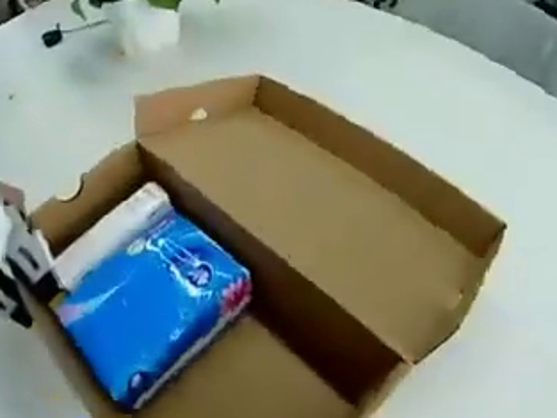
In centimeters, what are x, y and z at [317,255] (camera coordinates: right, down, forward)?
(2.7, 3.1, 25.2)

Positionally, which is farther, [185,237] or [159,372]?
[185,237]

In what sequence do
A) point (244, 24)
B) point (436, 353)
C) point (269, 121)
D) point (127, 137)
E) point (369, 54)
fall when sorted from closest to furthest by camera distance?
point (436, 353) < point (269, 121) < point (127, 137) < point (369, 54) < point (244, 24)

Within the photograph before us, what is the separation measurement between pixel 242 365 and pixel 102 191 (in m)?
0.201

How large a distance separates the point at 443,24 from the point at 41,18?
130.6cm

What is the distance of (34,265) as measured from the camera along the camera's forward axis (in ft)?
0.820

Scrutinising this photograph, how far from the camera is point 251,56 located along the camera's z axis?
24.71 inches

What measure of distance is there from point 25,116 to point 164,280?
52.8 centimetres

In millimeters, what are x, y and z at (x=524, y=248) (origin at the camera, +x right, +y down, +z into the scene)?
(273, 34, 353)

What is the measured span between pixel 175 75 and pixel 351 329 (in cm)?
52.5

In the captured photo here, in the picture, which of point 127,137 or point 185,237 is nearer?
point 185,237

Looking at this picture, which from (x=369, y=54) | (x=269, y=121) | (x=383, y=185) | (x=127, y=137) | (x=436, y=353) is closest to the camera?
(x=436, y=353)

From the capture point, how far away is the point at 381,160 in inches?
13.14

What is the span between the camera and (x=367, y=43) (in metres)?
0.679

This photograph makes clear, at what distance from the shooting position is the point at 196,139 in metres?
0.344

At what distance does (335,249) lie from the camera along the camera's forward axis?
260 millimetres

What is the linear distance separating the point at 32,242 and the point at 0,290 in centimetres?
5.4

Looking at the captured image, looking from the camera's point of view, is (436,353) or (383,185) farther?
(383,185)

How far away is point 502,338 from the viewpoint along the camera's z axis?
0.932ft

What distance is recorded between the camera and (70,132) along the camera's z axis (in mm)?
502

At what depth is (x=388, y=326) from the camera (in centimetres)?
21.5

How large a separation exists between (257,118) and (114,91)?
12.70 inches

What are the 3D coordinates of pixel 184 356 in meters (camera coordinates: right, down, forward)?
(-0.070, 0.107, 0.254)
